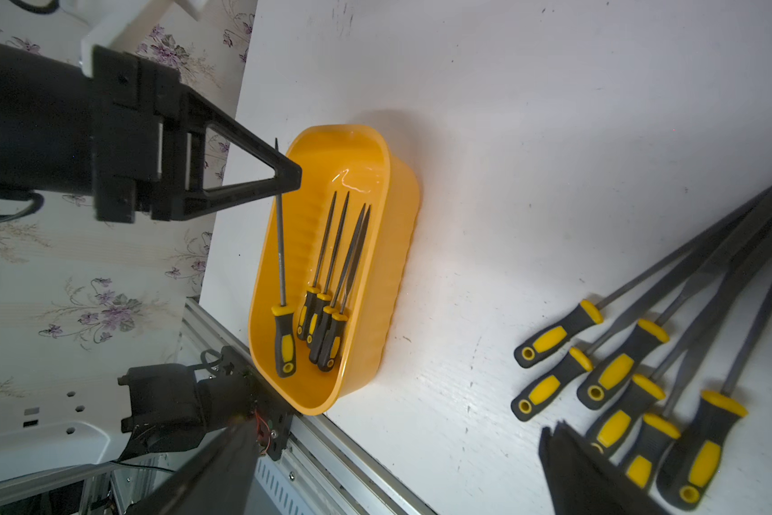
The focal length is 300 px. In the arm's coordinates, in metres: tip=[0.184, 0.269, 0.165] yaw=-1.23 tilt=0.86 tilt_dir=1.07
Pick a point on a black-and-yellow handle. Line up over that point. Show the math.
Black-and-yellow handle: at (691, 463)
Where the gripper would land: (523, 369)
Offset right in the image ≈ 0.082 m
Offset up in the image ≈ -0.035 m
Image right, in the arm's axes = (cos(yaw), sin(yaw)) = (cos(-1.23), sin(-1.23)) = (0.334, -0.942)
Image up, in the arm's axes = (-sin(yaw), cos(yaw)) = (0.942, 0.334)
Move = offset right × image right + offset up × image up = 0.082 × (0.334, -0.942) + (-0.035) × (0.942, 0.334) = (-0.006, -0.089) m
Goal = tip + move = (0.184, 0.269) + (-0.006, -0.089) = (0.178, 0.180) m
Length of the move = √((-0.006)² + (-0.089)²) = 0.089 m
Lined up before moving (within 0.02 m)? 0.089 ≥ 0.02, so no
